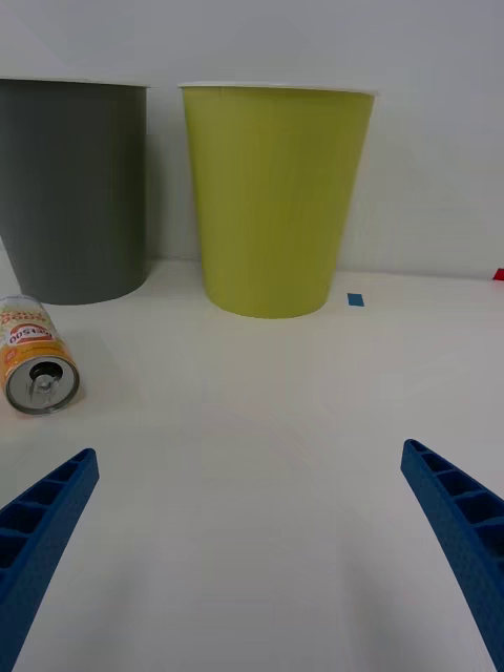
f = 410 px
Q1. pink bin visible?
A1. nope

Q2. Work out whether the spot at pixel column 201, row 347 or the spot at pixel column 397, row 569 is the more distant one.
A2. spot at pixel column 201, row 347

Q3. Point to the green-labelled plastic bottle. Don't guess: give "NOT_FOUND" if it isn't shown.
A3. NOT_FOUND

